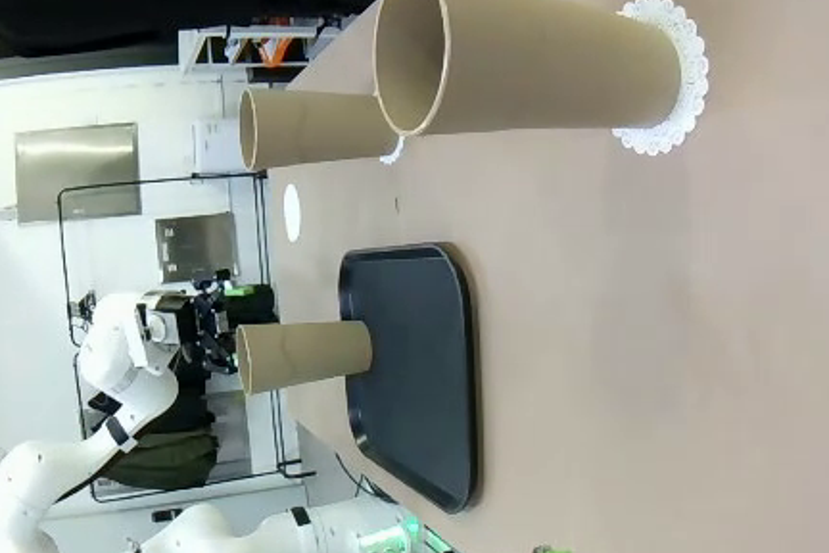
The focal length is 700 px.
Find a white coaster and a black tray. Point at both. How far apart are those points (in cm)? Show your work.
White coaster: at (657, 10), depth ~ 33.3 cm
Black tray: at (415, 402), depth ~ 74.5 cm
Difference in the image plane ~ 25.7 cm
Depth difference = 74.5 - 33.3 = 41.2 cm
Straight-line distance = sqrt(difference in the image plane**2 + depth difference**2) = sqrt(25.7**2 + 41.2**2) = 48.6 cm
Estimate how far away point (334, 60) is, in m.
0.846
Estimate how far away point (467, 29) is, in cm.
27.4
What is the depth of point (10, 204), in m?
4.132
